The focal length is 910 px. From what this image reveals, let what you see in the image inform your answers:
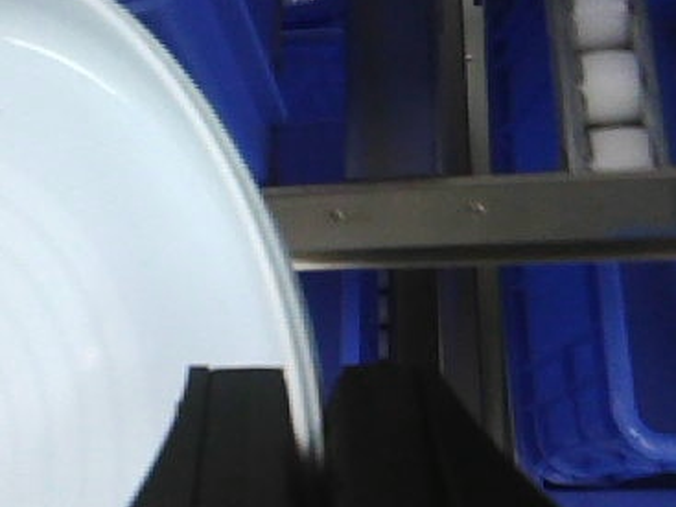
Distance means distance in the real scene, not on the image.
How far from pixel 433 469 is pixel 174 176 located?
6.5cm

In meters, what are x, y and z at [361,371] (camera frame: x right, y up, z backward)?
(0.003, -0.014, -0.108)

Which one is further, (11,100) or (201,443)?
(11,100)

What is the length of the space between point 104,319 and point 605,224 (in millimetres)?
277

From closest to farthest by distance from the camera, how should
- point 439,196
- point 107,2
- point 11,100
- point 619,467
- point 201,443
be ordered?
point 201,443 < point 107,2 < point 11,100 < point 439,196 < point 619,467

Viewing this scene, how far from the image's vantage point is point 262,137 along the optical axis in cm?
36.5

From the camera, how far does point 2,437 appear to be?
0.490ft

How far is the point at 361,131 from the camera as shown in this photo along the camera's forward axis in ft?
1.19

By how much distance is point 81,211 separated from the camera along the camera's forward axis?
14.4cm

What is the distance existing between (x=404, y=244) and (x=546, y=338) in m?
0.34

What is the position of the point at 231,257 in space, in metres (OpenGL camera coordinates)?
(-0.016, -0.001, -0.133)

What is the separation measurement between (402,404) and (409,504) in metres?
0.02

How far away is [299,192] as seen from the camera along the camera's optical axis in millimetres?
359

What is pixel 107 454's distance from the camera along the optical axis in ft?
0.47

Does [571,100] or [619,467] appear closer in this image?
[571,100]

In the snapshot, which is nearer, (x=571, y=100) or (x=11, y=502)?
(x=11, y=502)

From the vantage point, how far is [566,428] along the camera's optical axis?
0.68m

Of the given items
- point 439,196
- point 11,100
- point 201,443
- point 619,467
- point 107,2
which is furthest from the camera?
point 619,467

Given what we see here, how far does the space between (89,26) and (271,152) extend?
0.24 m

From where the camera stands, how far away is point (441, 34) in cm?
38.1

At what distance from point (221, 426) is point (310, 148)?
11.35 inches

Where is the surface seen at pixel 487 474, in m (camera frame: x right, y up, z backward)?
(0.014, -0.021, -0.089)

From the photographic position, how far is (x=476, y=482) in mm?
88
